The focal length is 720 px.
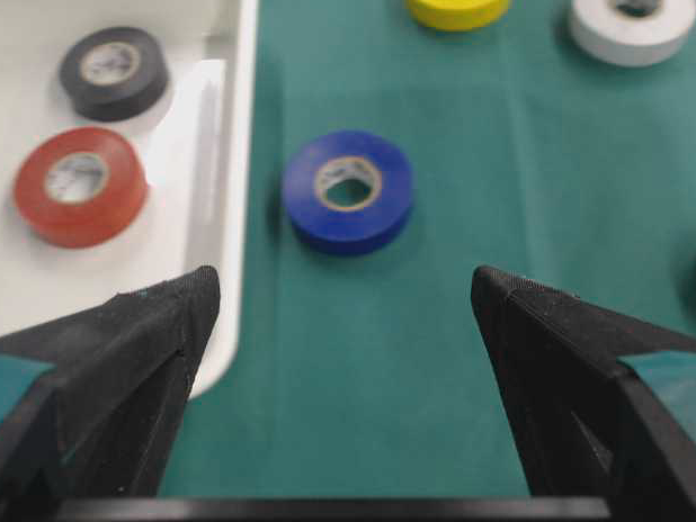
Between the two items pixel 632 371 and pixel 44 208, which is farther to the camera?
pixel 44 208

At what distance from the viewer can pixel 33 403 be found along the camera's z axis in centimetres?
9.1

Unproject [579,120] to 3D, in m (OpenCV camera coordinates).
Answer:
(0.142, -0.086, 0.442)

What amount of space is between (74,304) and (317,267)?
0.138m

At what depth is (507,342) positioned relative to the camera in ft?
0.464

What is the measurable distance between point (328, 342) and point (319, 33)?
227 millimetres

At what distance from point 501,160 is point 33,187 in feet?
0.907

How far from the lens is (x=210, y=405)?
1.211 ft

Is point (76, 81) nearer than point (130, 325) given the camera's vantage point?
No

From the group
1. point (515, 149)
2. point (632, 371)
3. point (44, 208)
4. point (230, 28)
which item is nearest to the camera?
point (632, 371)

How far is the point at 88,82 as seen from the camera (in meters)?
0.452

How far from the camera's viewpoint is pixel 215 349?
338 millimetres

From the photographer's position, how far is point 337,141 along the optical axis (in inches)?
16.63

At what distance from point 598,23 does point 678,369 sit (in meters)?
0.410

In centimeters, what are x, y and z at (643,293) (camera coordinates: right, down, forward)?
(15.8, 1.7, 38.5)

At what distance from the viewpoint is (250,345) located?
0.384 m

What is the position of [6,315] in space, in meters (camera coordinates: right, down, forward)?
(-0.192, 0.031, 0.399)

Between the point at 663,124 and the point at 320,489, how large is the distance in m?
0.297

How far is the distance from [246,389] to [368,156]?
14.9cm

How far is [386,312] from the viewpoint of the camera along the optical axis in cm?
38.9

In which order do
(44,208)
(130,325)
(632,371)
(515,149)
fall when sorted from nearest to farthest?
(632,371) → (130,325) → (44,208) → (515,149)

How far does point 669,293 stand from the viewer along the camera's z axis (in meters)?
0.385
